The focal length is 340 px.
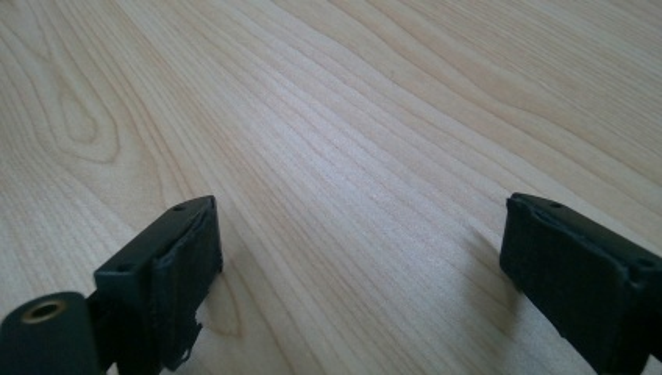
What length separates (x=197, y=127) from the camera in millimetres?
124

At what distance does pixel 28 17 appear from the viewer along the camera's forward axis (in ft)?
0.507

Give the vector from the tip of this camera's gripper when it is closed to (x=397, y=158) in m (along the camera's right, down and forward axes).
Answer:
(0.014, -0.016, 0.006)

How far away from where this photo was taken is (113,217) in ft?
0.351

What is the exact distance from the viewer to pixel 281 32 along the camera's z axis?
0.491 ft

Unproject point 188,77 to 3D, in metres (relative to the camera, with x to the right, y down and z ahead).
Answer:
(-0.057, -0.044, 0.136)

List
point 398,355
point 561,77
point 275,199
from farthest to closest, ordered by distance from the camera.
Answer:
1. point 561,77
2. point 275,199
3. point 398,355

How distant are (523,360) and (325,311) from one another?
0.176ft

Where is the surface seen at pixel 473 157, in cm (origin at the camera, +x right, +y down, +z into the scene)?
(5.0, -1.1, 11.9)

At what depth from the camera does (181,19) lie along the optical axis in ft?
0.506

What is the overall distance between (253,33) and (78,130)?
0.079 m

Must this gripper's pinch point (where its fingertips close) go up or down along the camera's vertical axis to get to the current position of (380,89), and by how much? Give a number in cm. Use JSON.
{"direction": "up", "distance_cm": 4.5}

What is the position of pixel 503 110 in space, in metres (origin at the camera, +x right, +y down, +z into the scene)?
(0.066, -0.029, 0.129)

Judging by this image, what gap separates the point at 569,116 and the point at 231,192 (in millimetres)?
127

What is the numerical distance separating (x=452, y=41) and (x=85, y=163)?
15.2 centimetres

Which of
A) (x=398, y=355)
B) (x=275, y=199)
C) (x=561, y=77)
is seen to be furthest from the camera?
(x=561, y=77)

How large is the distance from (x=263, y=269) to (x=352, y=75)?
8.4 centimetres

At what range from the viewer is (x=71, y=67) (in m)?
0.139

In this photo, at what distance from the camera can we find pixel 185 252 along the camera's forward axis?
2.65 inches

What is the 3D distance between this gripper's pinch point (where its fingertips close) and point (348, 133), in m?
0.028

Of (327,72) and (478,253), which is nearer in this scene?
(478,253)

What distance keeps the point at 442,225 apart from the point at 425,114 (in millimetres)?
45

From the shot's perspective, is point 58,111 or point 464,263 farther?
point 58,111

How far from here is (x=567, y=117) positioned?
12.7 cm

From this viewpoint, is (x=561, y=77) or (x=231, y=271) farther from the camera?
(x=561, y=77)

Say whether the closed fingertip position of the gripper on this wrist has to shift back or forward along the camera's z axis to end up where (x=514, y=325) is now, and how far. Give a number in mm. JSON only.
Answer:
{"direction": "back", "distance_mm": 20}

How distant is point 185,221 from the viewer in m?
0.072
